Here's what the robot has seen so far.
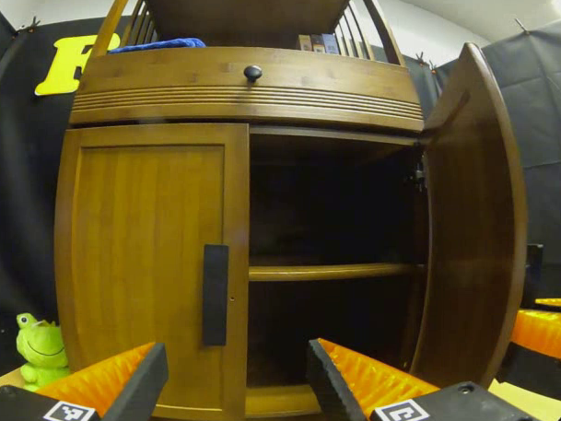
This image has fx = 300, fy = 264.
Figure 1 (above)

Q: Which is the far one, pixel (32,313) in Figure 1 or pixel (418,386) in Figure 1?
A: pixel (32,313) in Figure 1
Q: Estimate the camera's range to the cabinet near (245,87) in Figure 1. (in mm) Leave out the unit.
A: 407
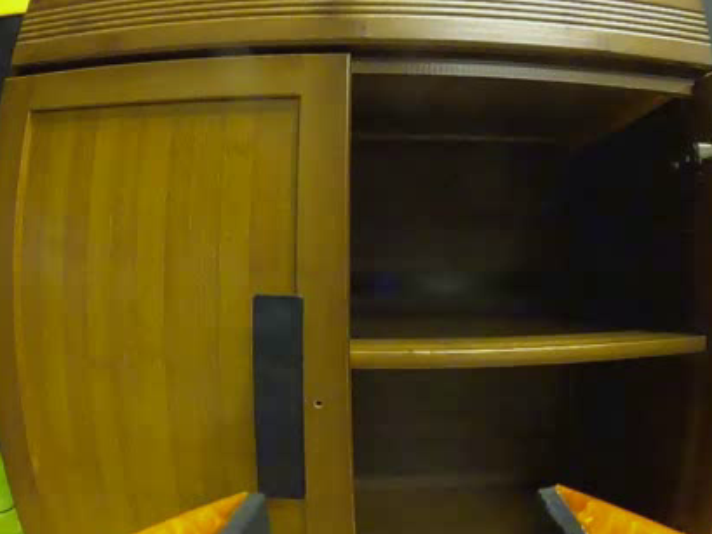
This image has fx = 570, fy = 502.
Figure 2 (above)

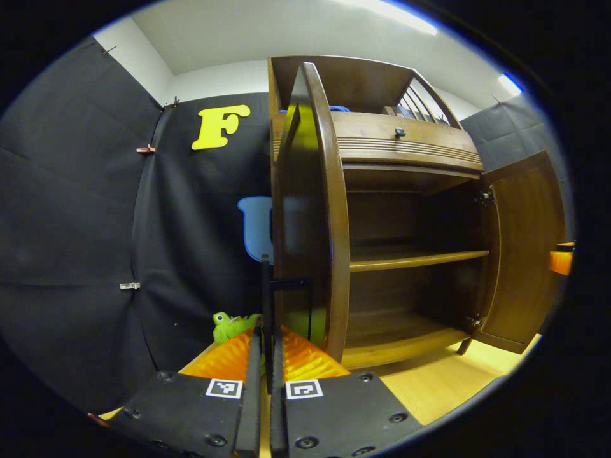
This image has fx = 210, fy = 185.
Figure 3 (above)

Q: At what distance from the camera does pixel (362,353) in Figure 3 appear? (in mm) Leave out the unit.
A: 440
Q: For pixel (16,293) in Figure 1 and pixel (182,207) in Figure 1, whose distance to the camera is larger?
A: pixel (16,293) in Figure 1
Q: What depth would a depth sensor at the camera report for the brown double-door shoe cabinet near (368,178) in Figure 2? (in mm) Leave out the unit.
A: 752
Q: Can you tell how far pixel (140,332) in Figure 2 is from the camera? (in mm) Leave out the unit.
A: 379
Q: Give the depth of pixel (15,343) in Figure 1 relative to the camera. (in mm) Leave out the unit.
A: 623
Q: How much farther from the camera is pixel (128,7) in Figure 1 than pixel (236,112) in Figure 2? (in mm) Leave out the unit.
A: 478
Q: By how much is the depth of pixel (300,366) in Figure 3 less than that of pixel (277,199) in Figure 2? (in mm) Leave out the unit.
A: 297
